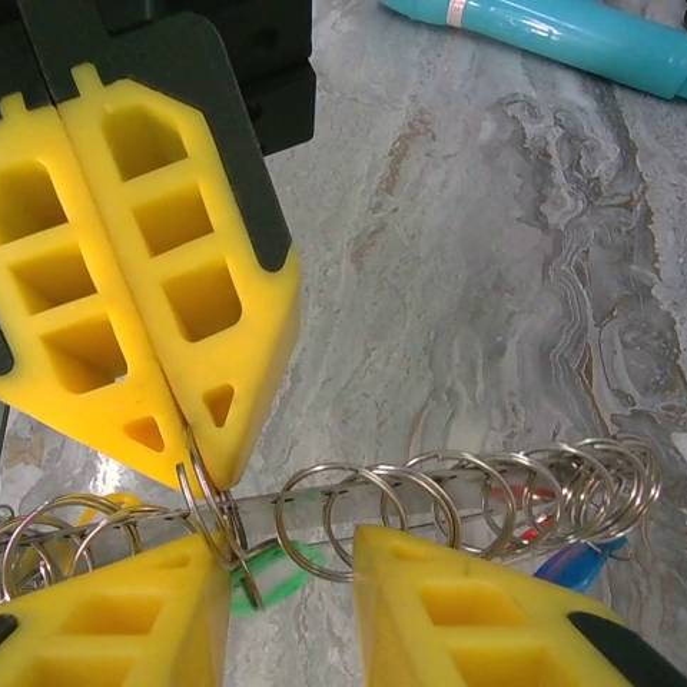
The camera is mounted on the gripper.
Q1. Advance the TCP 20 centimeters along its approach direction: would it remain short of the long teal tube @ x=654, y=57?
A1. yes

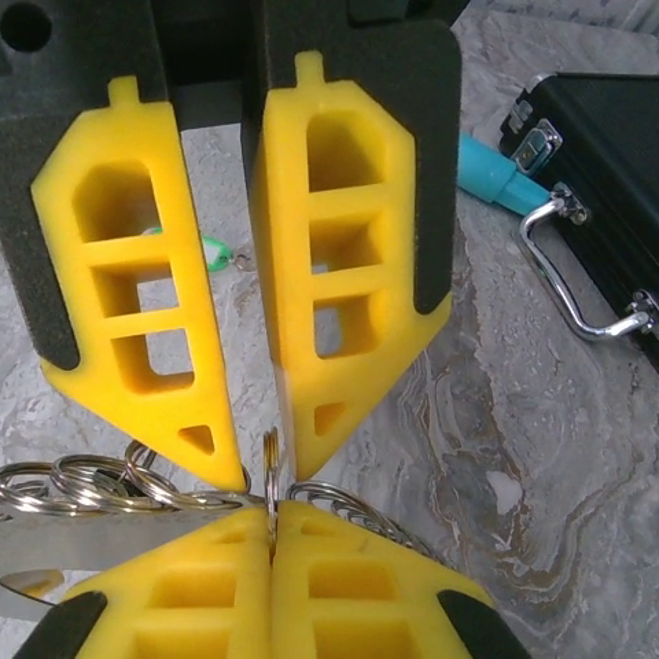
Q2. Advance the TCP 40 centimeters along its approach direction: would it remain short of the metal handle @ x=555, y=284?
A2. no

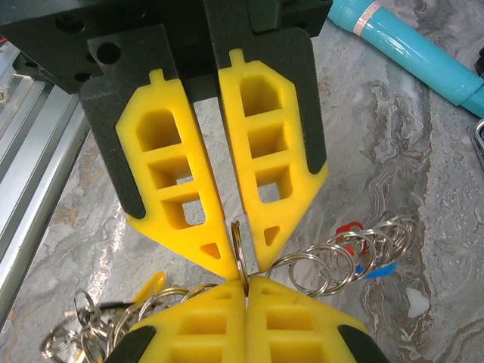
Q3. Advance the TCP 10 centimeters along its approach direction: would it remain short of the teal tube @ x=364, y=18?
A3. yes

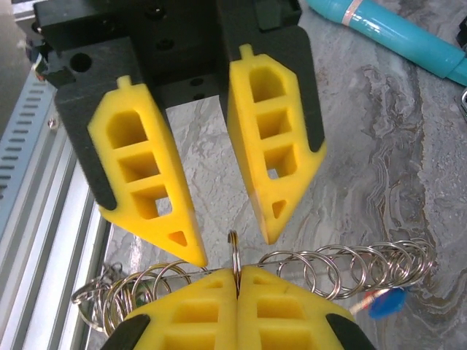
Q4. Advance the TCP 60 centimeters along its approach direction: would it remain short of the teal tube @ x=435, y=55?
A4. no

